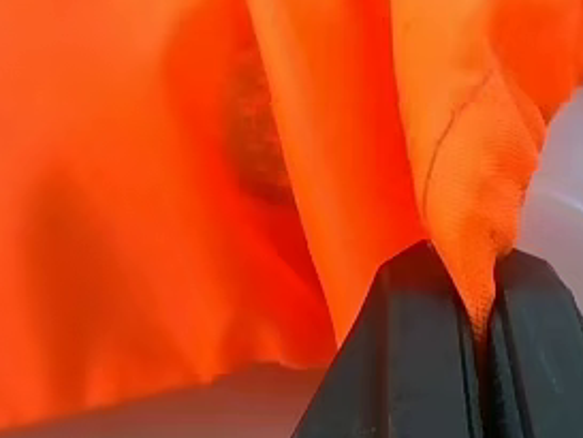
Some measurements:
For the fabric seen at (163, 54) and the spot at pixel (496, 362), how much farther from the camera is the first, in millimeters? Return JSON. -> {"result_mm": 83}
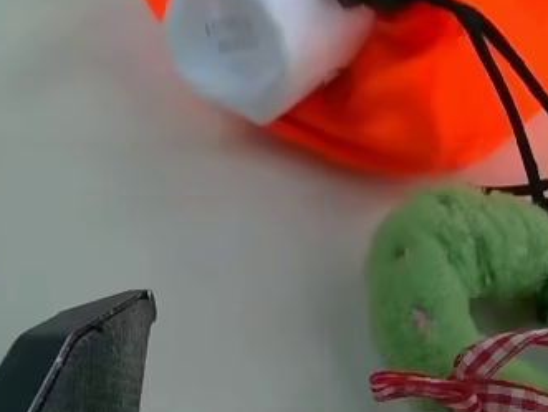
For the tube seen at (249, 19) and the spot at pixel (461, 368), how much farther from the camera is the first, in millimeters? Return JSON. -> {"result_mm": 30}
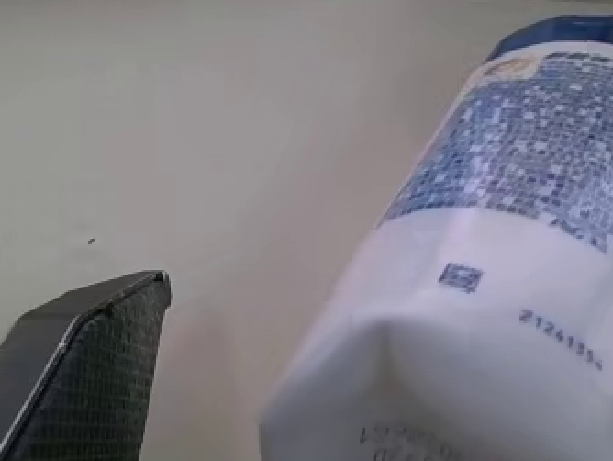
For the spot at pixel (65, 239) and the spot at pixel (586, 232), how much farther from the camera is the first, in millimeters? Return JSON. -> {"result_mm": 45}
